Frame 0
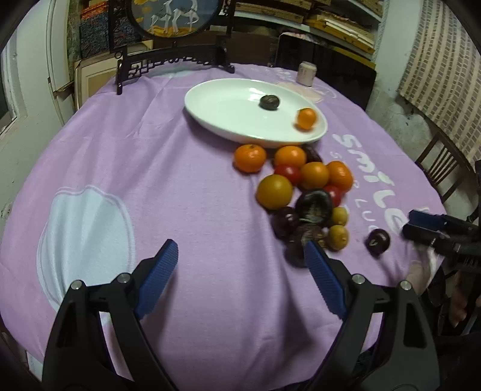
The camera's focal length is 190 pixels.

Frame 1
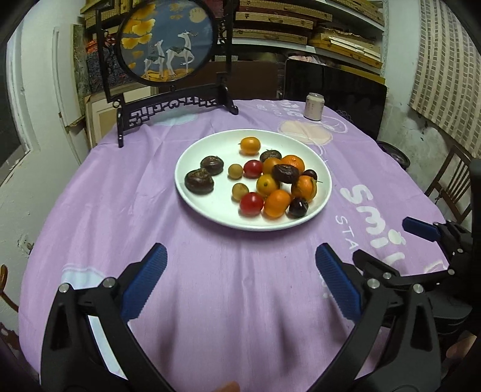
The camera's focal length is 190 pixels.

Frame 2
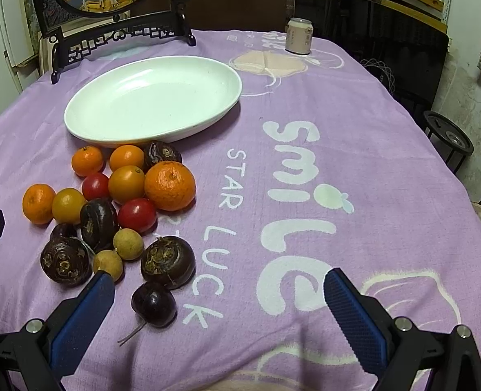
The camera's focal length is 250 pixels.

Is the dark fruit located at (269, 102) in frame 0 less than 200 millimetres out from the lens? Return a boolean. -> False
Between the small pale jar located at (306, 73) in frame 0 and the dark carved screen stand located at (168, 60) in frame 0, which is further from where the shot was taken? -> The small pale jar is further away.
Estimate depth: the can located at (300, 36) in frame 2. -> Roughly 509 millimetres.
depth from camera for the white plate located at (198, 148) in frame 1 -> Looks like 340 millimetres.
